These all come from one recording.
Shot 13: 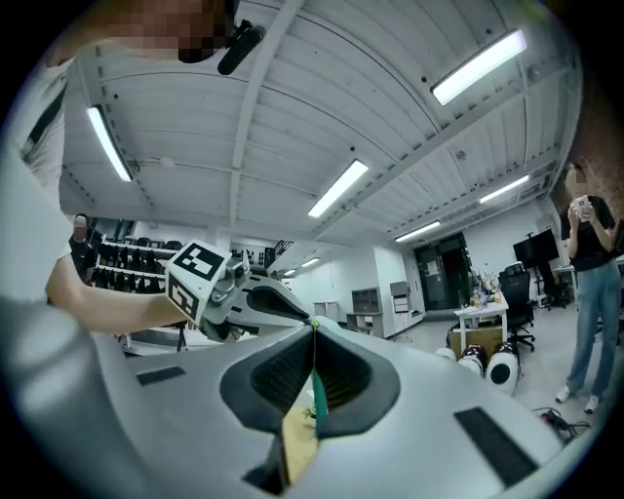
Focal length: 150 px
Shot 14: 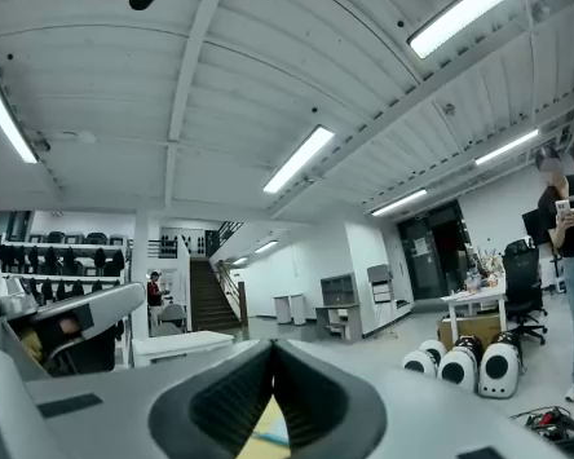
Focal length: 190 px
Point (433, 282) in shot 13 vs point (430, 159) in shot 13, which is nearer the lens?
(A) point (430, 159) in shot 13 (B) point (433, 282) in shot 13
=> A
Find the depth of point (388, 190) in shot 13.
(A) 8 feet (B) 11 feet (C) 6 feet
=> A
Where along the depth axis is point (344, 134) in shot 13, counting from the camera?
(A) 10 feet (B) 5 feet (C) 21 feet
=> B
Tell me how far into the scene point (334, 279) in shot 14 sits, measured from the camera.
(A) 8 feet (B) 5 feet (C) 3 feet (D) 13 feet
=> D
